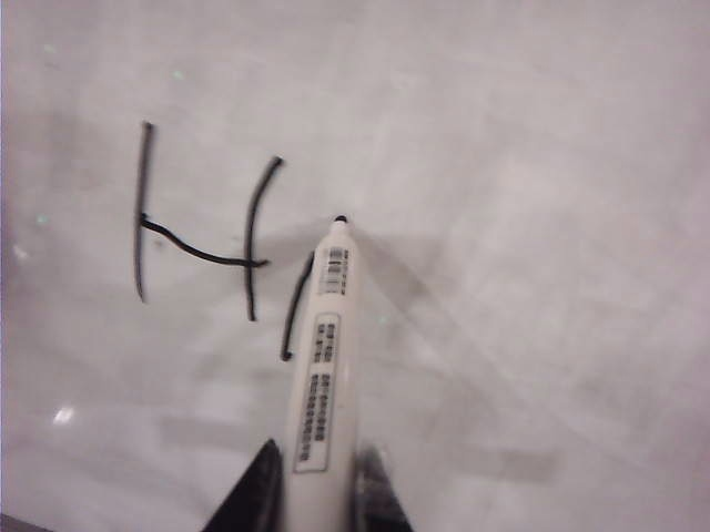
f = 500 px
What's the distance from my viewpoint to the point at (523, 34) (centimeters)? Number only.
15.1
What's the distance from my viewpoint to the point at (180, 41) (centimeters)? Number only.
16.6
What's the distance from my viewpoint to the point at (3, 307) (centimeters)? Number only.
23.0
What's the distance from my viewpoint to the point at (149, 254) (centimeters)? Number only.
20.6
